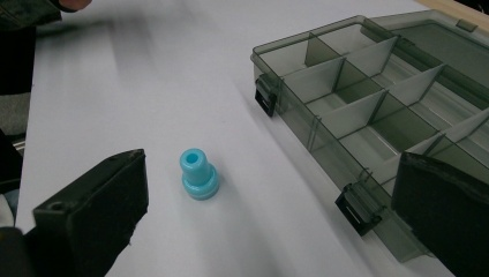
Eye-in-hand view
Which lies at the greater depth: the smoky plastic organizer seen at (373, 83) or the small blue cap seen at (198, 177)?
smoky plastic organizer

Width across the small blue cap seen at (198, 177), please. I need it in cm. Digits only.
2.5

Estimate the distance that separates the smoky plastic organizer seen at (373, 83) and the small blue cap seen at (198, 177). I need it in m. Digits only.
0.152

